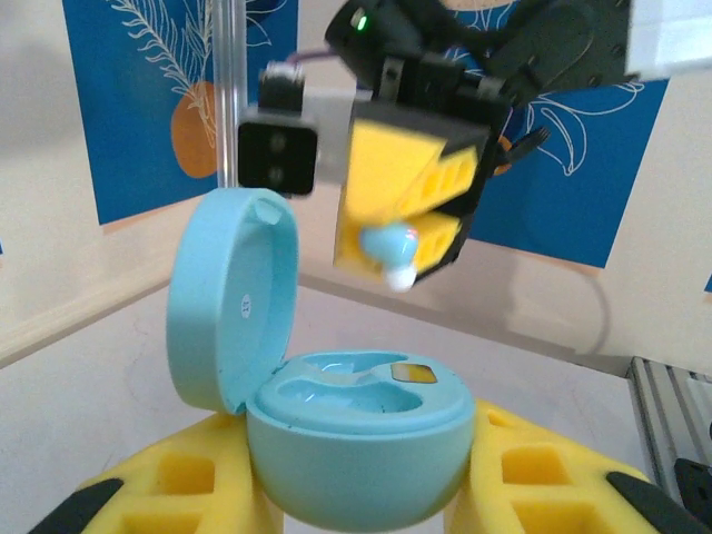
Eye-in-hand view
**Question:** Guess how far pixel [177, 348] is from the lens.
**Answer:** 0.065 m.

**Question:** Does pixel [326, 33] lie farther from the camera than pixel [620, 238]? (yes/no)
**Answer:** No.

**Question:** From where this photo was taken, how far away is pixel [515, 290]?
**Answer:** 0.698 m.

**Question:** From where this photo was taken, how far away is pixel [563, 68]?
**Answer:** 0.228 m.

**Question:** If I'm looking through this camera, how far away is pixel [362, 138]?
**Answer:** 0.154 m.

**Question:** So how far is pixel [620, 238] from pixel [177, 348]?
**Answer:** 0.677 m.

